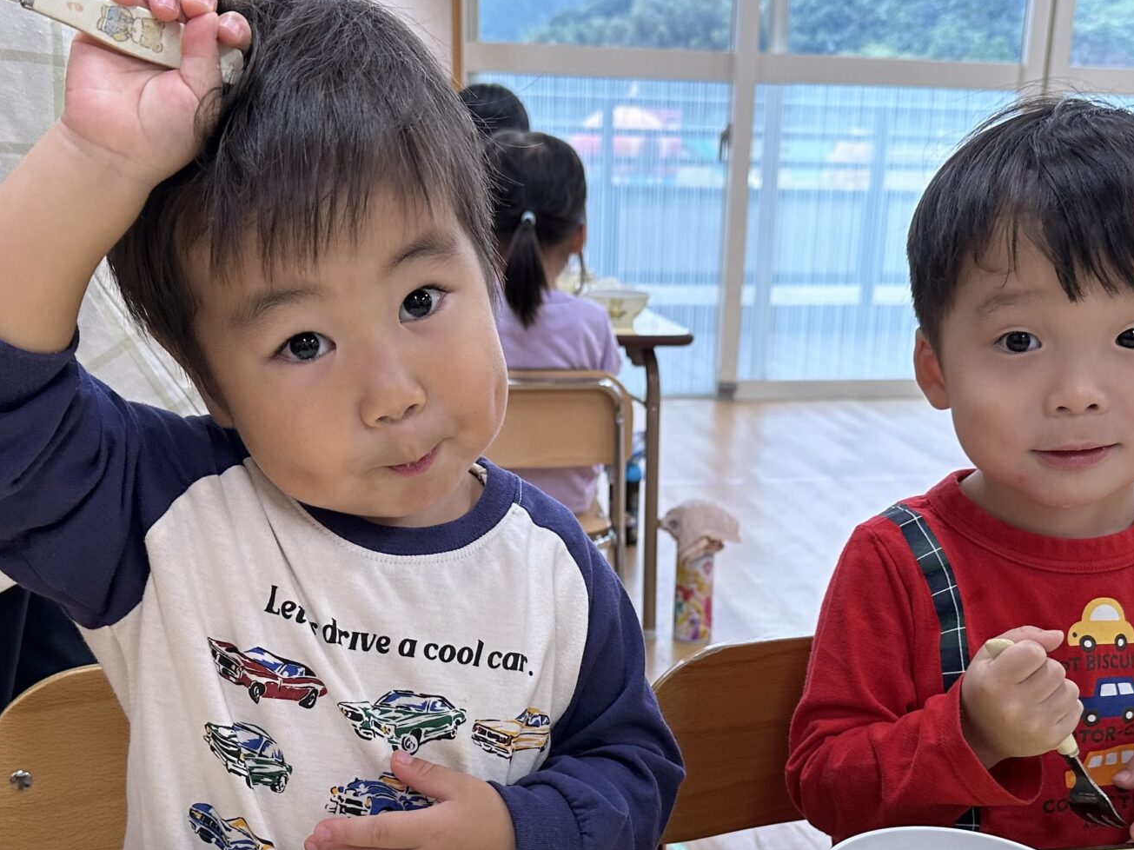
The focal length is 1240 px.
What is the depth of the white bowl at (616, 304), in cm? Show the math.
Endpoints: (582, 295), (649, 295)
Real size ≈ 19.8 cm
Apparent size = 649 − 582 = 67 px
Depth = focal length × real size ÷ apparent size = 1240 × 19.8 ÷ 67 = 366.4 cm
